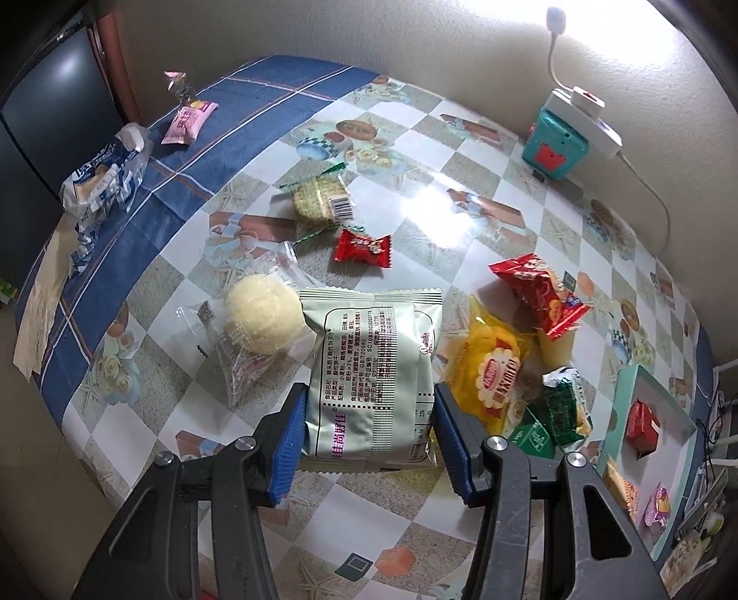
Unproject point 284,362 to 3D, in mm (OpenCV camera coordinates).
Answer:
(-61, 33, 201)

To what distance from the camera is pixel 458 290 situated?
9.29 inches

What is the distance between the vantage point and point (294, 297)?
0.182 m

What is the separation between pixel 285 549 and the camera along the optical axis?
0.498ft

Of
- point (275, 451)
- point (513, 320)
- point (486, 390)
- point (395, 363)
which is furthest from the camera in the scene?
point (513, 320)

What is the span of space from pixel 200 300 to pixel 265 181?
13.9 centimetres

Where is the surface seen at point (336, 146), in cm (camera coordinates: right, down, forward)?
(-3.6, -19.5, 28.1)

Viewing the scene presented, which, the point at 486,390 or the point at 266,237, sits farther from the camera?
the point at 266,237

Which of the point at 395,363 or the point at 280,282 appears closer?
the point at 395,363

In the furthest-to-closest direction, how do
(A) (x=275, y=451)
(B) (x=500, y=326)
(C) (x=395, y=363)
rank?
(B) (x=500, y=326) → (C) (x=395, y=363) → (A) (x=275, y=451)

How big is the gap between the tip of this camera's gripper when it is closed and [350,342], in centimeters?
3.3

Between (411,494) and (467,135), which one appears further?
(467,135)

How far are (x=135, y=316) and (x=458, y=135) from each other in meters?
0.437

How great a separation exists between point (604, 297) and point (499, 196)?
0.594 feet

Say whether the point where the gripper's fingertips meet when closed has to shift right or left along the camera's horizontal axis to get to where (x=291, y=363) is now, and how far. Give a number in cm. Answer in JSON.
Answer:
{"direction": "left", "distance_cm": 5.6}

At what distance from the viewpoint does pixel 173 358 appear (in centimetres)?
19.0

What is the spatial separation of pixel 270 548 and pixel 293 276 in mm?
209

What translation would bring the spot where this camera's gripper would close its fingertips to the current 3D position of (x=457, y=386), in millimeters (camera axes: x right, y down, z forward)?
(60, 11, 47)

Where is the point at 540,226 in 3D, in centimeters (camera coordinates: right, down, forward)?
(20.3, -10.6, 27.7)

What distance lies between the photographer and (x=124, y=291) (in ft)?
0.657

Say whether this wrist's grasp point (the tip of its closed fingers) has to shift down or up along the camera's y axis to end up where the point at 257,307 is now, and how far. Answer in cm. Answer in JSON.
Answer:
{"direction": "up", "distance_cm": 4.1}

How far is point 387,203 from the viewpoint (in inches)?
10.18

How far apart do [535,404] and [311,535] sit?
199 mm

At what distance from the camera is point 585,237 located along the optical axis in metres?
0.287

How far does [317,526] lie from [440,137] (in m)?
0.435

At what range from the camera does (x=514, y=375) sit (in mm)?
173

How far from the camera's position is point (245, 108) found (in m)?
0.302
